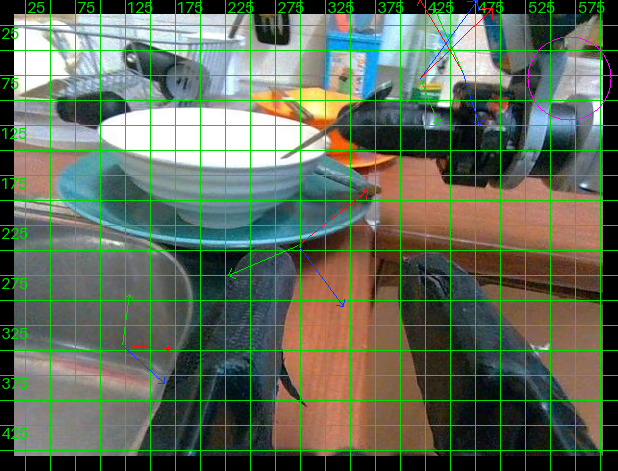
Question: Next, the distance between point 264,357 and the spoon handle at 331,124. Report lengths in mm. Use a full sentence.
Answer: The estimated distance from the spoon handle at 331,124 to point 264,357 is 206mm.

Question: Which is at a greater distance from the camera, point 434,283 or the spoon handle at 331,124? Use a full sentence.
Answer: Of the two, point 434,283 and the spoon handle at 331,124, the farther is the spoon handle at 331,124.

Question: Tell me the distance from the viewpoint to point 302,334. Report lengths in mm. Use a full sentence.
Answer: In this image, the depth of point 302,334 is roughly 208mm.

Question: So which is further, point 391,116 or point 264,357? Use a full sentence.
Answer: Between point 391,116 and point 264,357, the greater distance from the camera belongs to point 391,116.

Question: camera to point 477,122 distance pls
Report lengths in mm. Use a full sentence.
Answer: Point 477,122 is at a depth of 220mm.

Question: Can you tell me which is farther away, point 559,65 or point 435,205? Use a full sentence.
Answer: For point 559,65 versus point 435,205, the deeper object is point 435,205.

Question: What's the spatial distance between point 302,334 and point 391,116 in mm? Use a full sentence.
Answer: Point 302,334 and point 391,116 sit about 141mm from each other.

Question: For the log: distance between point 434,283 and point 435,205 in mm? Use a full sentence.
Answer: Taking depth into account, point 434,283 and point 435,205 are 322mm apart.

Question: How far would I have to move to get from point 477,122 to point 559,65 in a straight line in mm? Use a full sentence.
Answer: The 3D distance between point 477,122 and point 559,65 comes to 52mm.

